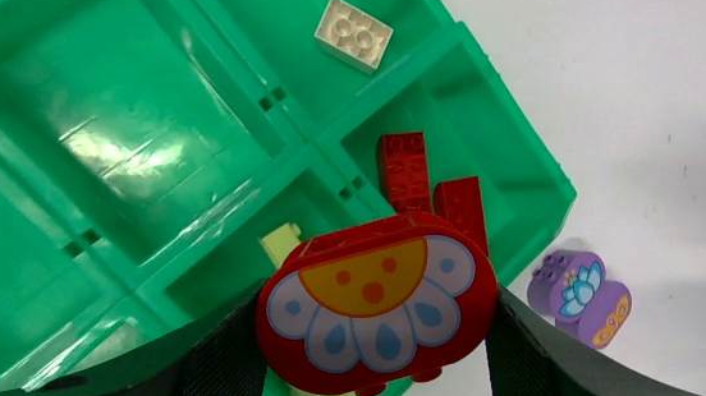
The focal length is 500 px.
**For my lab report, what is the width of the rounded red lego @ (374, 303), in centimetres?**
It measures about 4 cm.

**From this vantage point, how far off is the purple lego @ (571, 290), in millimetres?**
The depth is 400 mm.

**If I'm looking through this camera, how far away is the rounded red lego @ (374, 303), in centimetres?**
Close to 13 cm.

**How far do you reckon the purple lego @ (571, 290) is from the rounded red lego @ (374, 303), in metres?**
Somewhere around 0.31 m.

